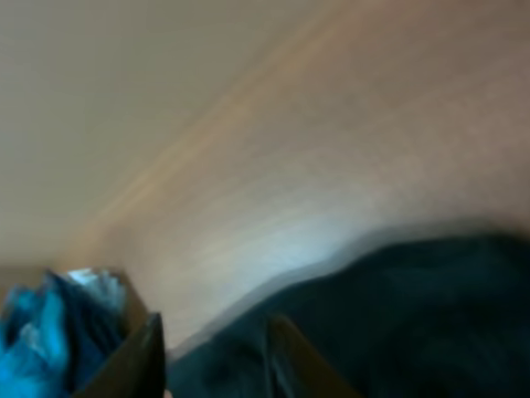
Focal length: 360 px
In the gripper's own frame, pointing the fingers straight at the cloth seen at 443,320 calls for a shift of 12 cm to the right and 7 cm down.
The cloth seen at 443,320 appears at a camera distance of 19 cm.
